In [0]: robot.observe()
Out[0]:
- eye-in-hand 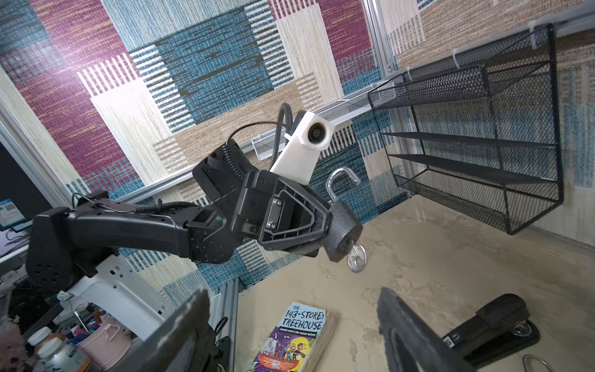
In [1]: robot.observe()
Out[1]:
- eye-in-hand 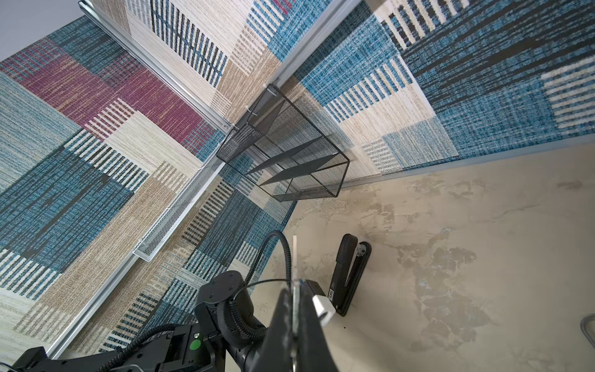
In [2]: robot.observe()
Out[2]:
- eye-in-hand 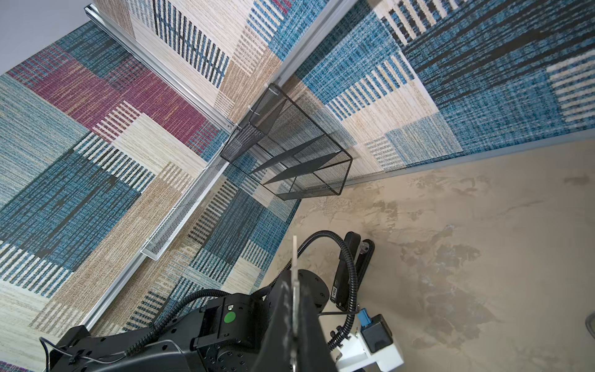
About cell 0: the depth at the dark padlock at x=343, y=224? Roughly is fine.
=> 141 millimeters
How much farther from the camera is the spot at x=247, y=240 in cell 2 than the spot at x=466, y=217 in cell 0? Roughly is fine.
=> 286 millimeters
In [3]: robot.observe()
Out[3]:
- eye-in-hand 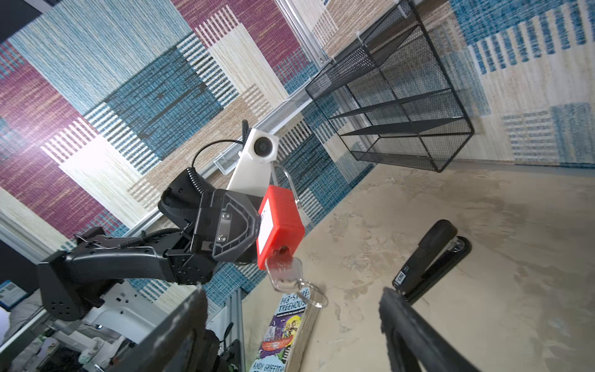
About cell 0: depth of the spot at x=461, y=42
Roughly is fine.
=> 463 millimeters
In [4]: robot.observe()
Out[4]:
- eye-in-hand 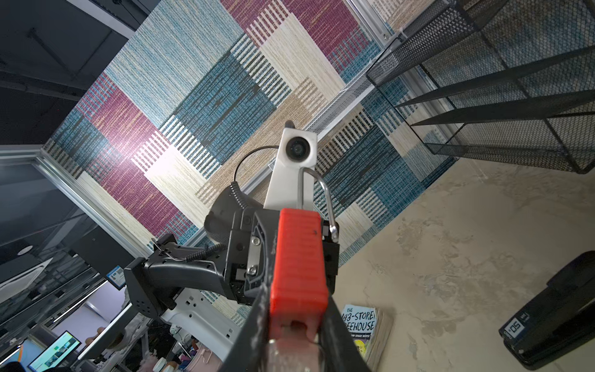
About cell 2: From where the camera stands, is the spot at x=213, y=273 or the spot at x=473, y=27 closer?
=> The spot at x=473, y=27
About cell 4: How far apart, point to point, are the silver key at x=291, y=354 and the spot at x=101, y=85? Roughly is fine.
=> 897 millimeters
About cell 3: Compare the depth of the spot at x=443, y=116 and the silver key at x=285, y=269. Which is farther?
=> The spot at x=443, y=116
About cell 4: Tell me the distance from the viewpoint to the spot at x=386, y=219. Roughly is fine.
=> 749 millimeters
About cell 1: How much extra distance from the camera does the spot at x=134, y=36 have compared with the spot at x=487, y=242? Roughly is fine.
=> 353 millimeters
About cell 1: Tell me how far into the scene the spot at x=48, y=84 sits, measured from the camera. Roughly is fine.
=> 600 millimeters
